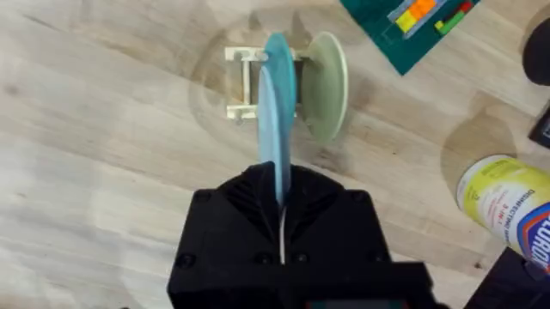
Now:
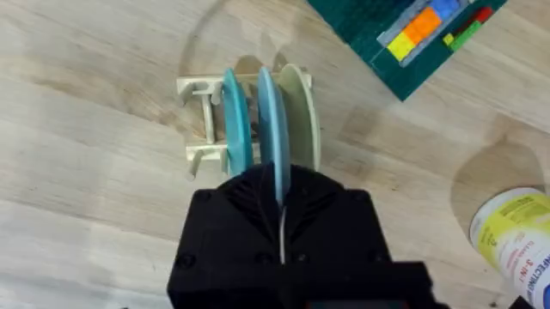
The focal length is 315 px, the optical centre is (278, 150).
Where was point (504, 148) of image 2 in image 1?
[483, 120]
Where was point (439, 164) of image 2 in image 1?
[431, 132]
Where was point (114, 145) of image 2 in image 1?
[166, 104]
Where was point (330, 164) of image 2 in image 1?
[344, 128]
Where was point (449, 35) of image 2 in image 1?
[439, 22]
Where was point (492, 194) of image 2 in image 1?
[474, 160]
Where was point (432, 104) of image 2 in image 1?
[426, 79]
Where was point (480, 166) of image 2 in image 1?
[465, 135]
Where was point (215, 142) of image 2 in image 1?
[250, 104]
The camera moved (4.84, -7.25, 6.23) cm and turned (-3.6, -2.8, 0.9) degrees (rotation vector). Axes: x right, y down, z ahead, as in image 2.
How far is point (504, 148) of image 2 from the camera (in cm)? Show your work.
Same point in image 1: (483, 120)
Lens distortion: small
With the camera's turn undone = (483, 120) rotated by (3.6, 2.8, -0.9) degrees = (507, 95)
Shift in y = 95 - 148 = -53 px
Pixels from centre = 95 - 150 = -55 px
Depth = (focal length * move down - pixels from centre * move ahead) / shift = (315 * (-7.25) - (-55) * 6.23) / (-53) = (-2283.75 - (-342.65)) / (-53) = -1941.1 / (-53) = 36.6 cm
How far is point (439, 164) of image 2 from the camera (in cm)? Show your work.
Same point in image 1: (431, 132)
Lens distortion: small
With the camera's turn undone = (431, 132) rotated by (3.6, 2.8, -0.9) degrees = (451, 109)
Shift in y = 109 - 164 = -55 px
Pixels from centre = 109 - 150 = -41 px
Depth = (focal length * move down - pixels from centre * move ahead) / shift = (315 * (-7.25) - (-41) * 6.23) / (-55) = (-2283.75 - (-255.43)) / (-55) = -2028.32 / (-55) = 36.9 cm
